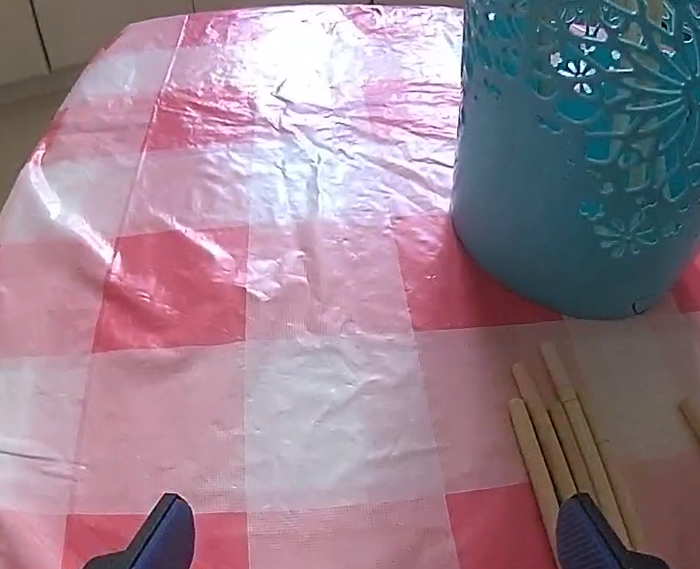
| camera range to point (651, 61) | 105 mm |
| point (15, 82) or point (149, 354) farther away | Point (15, 82) |
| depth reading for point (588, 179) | 141 mm |
